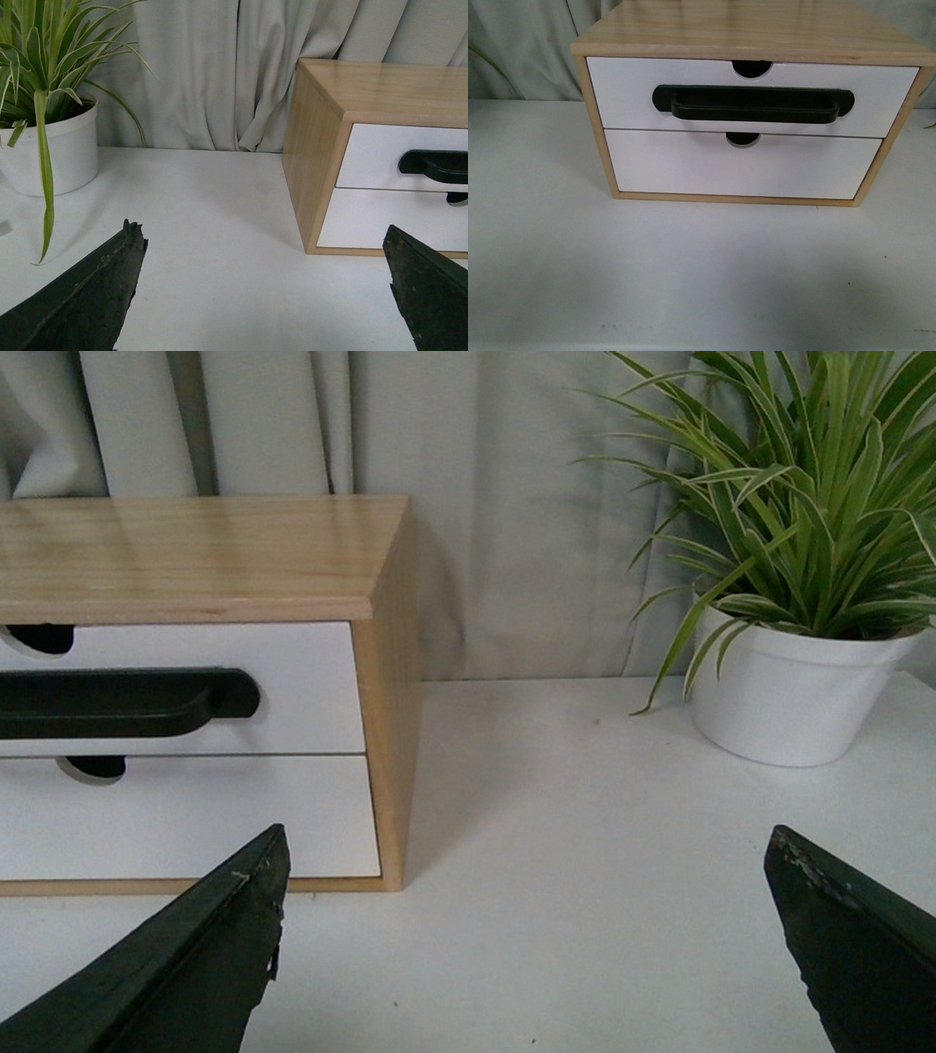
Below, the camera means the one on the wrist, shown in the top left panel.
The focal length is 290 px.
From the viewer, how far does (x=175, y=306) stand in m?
0.34

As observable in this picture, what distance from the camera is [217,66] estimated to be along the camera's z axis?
1.805 feet

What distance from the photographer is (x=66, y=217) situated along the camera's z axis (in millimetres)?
458

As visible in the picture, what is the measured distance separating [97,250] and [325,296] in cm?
34.4

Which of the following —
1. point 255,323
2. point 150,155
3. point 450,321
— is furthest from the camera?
point 150,155

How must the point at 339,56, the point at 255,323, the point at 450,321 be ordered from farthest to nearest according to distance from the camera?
the point at 339,56, the point at 255,323, the point at 450,321

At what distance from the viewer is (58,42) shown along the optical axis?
0.41 meters

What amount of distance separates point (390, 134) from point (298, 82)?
24.5 centimetres

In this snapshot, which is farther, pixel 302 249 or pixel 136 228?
pixel 302 249

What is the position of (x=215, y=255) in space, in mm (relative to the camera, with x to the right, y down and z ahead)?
(-26, 107, 412)

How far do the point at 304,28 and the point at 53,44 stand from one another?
38.4 centimetres

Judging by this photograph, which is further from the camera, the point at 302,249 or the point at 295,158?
the point at 295,158

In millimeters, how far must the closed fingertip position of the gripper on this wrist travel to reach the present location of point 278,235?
361

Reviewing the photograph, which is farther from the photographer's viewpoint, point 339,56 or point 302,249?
point 339,56

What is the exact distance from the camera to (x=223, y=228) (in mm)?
460

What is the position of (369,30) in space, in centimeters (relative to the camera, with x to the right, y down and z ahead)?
(23.8, -26.1, 50.6)

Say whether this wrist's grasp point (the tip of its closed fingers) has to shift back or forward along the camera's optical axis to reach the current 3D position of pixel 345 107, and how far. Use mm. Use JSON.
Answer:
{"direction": "forward", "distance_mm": 205}

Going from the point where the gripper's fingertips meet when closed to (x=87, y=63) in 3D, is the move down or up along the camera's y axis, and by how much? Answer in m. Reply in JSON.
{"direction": "up", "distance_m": 0.186}

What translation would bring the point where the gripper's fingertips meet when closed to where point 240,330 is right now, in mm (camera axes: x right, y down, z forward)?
(-3, 149, 220)

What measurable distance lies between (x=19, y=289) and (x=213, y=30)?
18.93 inches

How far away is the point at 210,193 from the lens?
535 mm

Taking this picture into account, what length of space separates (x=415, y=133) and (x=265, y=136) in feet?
1.18

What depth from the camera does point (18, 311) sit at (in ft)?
0.20

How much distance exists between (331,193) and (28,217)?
1.481 feet

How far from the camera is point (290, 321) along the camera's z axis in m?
0.33

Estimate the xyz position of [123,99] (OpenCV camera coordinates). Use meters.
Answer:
(-0.230, -0.166, 0.605)

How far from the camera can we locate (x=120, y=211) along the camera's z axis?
47.6cm
